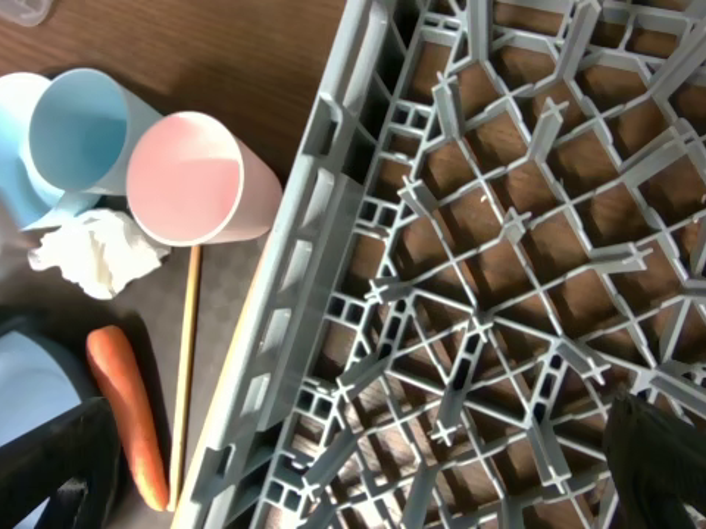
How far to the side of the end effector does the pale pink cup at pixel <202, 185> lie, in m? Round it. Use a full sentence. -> Measured sideways from the fingers, the position of the pale pink cup at pixel <202, 185> is 0.11m to the left.
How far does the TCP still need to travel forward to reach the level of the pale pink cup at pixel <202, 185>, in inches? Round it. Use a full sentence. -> The axial distance from the jaws to the pale pink cup at pixel <202, 185> is 9in.
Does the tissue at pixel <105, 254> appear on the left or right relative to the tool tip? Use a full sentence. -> Relative to the gripper, the tissue at pixel <105, 254> is on the left.
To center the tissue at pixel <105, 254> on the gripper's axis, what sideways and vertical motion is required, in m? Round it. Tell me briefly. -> Go 0.19m to the left and 0.07m down.
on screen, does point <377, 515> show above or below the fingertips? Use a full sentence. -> In the shot, point <377, 515> is below the fingertips.
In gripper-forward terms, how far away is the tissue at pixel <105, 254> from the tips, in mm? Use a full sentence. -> Measured along the approach axis, the fingertips are short of the tissue at pixel <105, 254> by 246mm.
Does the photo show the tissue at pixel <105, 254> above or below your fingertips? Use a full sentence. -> In the photo, the tissue at pixel <105, 254> is above the fingertips.
